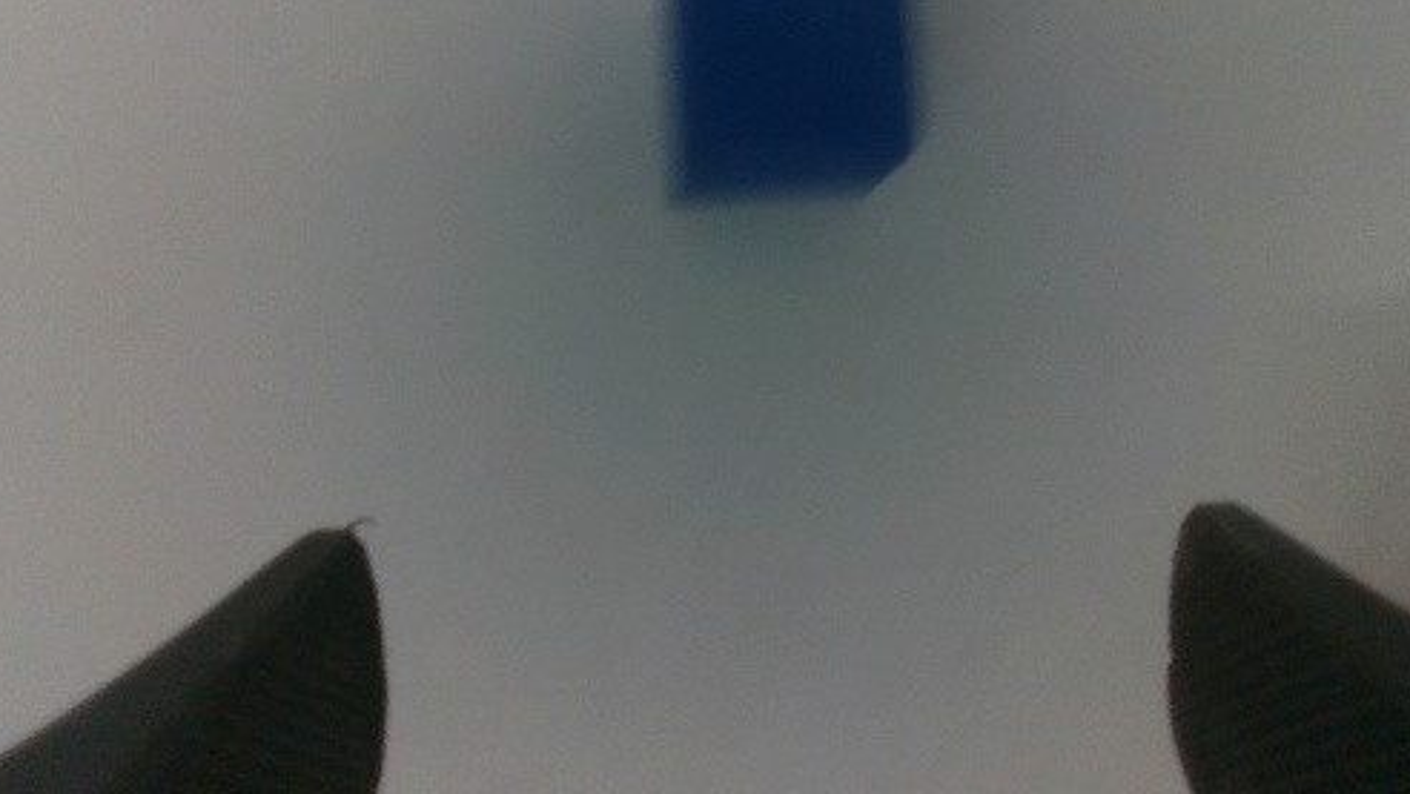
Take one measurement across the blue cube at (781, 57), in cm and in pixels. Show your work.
True size ≈ 4.8 cm
Endpoints: (674, 63), (906, 51)
Size in pixels = sqrt((906 - 674)^2 + (63 - 51)^2) = 232 px
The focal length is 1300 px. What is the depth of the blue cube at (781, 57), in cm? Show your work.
Depth = focal length * true size / size in pixels = 1300 * 4.8 / 232 = 26.9 cm
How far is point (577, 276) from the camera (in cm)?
31.1
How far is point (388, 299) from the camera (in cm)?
30.6
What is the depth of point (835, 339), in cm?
31.5
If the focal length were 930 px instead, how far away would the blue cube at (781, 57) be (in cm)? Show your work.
Depth = focal length * true size / size in pixels = 930 * 4.8 / 232 = 19.2 cm
